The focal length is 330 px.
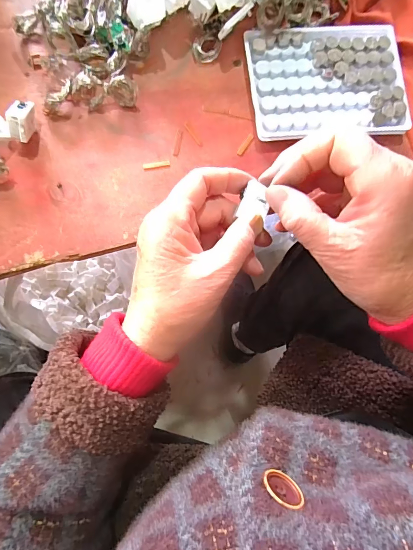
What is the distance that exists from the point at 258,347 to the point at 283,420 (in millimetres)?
371

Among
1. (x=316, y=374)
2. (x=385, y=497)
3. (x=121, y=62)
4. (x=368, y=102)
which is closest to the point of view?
(x=385, y=497)

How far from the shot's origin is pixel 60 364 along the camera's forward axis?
0.201 m

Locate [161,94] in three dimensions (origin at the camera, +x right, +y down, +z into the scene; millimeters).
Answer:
(-39, -145, 291)

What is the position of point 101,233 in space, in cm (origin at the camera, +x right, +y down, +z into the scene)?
(-8.2, -3.0, 25.6)

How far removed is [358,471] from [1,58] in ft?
1.320

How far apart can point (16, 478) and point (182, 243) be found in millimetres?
182

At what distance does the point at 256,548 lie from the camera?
0.138m

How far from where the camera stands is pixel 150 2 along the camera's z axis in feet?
0.889

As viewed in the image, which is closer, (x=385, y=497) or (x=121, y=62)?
(x=385, y=497)

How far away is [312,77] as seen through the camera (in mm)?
308

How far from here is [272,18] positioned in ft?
0.994

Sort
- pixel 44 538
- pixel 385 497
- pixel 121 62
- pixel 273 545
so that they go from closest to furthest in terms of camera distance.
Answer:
pixel 273 545, pixel 385 497, pixel 44 538, pixel 121 62

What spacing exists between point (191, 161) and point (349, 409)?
28.2 centimetres

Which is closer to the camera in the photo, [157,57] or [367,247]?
[367,247]

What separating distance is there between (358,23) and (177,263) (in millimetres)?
290

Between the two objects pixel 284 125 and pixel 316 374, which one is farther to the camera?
pixel 316 374

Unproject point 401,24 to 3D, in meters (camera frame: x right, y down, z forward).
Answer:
(0.168, -0.217, 0.344)

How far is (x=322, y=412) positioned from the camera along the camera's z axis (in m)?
0.350

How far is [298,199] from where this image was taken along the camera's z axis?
0.215 meters

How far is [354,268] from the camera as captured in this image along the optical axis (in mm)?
211

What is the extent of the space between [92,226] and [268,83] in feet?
0.609

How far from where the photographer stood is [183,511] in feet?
0.561
